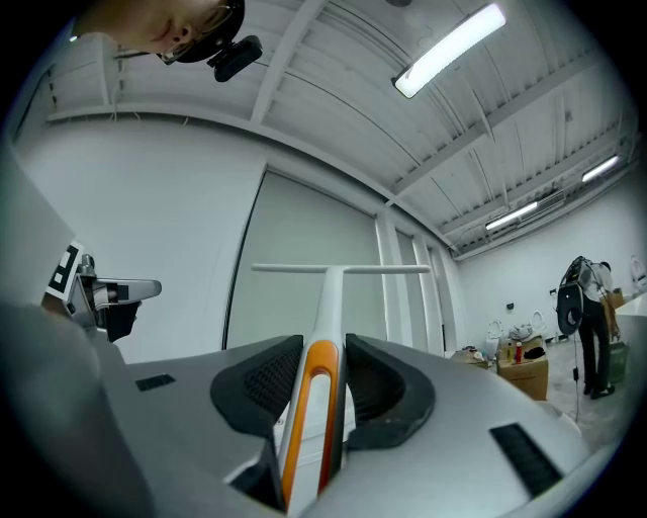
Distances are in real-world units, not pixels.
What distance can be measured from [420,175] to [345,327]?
189.1cm

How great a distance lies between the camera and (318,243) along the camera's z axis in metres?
1.373

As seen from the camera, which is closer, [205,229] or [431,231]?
[205,229]

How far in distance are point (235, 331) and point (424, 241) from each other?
110.56 inches

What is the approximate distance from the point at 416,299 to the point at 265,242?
2044mm

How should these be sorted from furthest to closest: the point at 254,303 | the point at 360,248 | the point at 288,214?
1. the point at 360,248
2. the point at 288,214
3. the point at 254,303

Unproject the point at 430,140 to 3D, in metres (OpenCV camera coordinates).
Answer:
(1.167, -1.313, 1.219)

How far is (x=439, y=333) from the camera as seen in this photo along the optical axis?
1.714 meters

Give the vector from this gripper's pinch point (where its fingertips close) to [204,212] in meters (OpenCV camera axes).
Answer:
(-0.747, -0.345, 0.690)

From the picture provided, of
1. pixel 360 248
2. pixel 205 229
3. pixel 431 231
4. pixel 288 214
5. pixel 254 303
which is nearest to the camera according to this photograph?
pixel 205 229

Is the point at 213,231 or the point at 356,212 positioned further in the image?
the point at 356,212

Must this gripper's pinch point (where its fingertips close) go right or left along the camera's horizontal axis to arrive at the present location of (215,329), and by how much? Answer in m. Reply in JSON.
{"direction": "left", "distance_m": 0.557}

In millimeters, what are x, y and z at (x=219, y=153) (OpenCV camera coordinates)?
(-863, -878, 965)

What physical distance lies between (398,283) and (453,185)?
5.677 feet

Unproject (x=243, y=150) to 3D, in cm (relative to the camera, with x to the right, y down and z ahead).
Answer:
(-72.1, -97.1, 109.3)

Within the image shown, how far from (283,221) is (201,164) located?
810 mm

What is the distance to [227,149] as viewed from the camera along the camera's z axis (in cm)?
101.6

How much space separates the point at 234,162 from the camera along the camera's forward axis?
1011 millimetres

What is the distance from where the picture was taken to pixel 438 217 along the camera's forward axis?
93.40 inches

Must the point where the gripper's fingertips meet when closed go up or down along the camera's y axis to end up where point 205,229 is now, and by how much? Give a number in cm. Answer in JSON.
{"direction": "up", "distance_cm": 23.4}

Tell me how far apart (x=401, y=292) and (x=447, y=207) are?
6.171ft

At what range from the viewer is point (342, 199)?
1.758 m

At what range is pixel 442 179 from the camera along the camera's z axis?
5.450 feet

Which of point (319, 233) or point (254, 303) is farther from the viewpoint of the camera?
point (319, 233)

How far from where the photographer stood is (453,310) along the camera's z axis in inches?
88.12

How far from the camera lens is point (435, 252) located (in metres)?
2.729

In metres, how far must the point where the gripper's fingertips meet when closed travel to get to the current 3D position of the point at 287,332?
1.000
